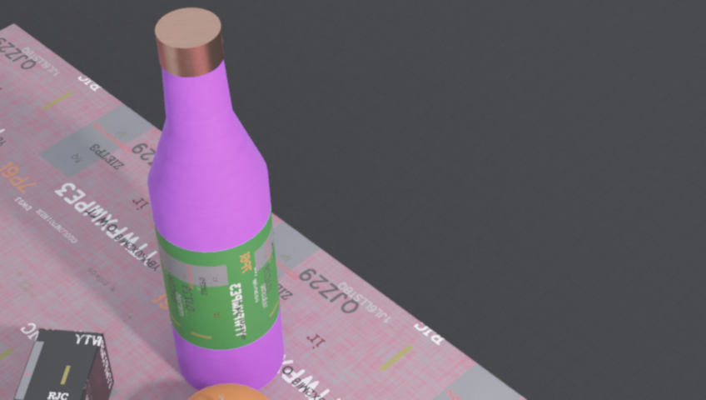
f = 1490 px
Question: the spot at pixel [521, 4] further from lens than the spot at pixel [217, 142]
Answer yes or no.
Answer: Yes.

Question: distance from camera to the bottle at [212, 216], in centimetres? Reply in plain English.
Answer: The bottle at [212, 216] has a depth from the camera of 72 centimeters.

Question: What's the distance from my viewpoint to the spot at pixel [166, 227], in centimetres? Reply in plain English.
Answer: The estimated depth of the spot at pixel [166, 227] from the camera is 74 centimeters.

